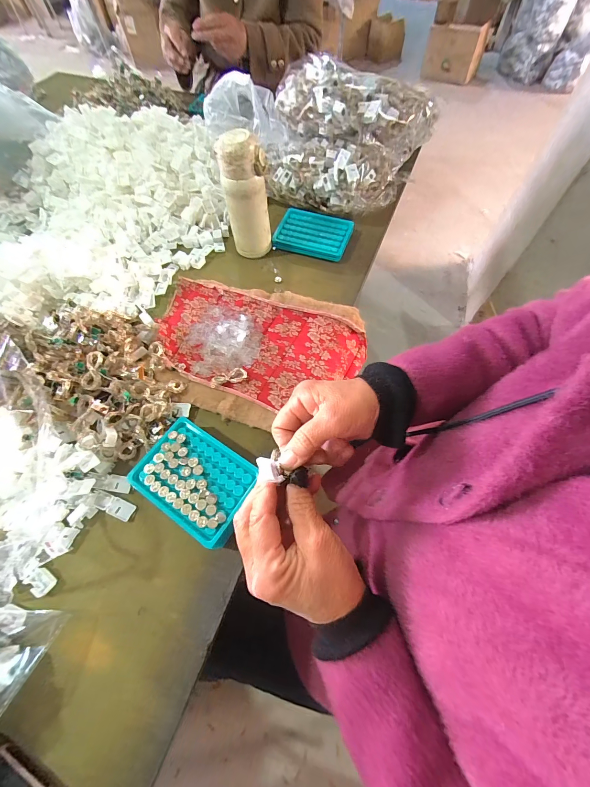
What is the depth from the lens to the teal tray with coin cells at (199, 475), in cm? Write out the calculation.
Opposite edges: (138, 461), (230, 537)
Physical size across the line of sight ≈ 14.1 cm
Apparent size = sqrt((230 - 138)^2 + (537 - 461)^2) = 119 px
Focal length ≈ 300 px
Distance = focal length * physical size / apparent size = 300 * 14.1 / 119 = 35.5 cm
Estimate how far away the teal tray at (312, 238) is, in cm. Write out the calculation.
Opposite edges: (277, 227), (348, 243)
Physical size across the line of sight ≈ 13.7 cm
Apparent size = sqrt((348 - 277)^2 + (243 - 227)^2) = 73 px
Distance = focal length * physical size / apparent size = 300 * 13.7 / 73 = 56.3 cm
